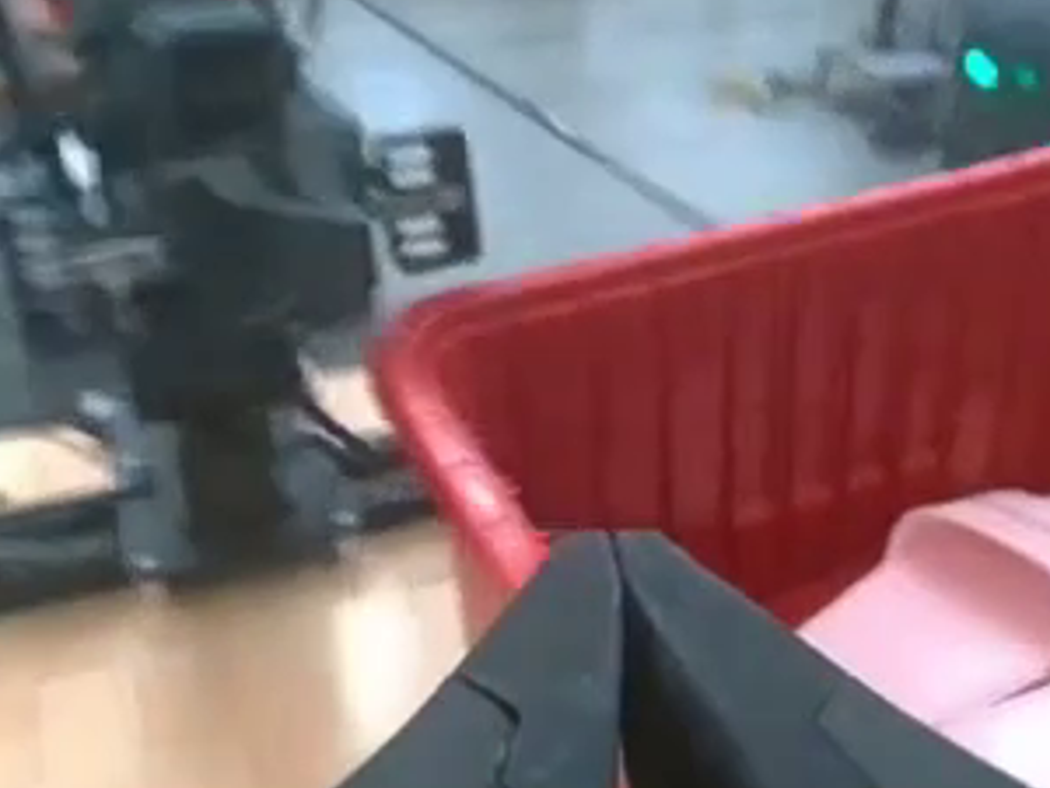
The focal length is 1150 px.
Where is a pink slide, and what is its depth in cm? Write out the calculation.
Pixel: (992, 600)
Opposite edges: (961, 503), (1036, 684)
Span in pixels = sqrt((1036 - 961)^2 + (684 - 503)^2) = 196 px
Real span: about 9.0 cm
Distance from the camera = focal length * real span / span in pixels = 1150 * 9.0 / 196 = 52.8 cm
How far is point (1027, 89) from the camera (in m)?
3.480
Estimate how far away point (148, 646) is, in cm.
58.7
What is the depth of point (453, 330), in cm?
45.3
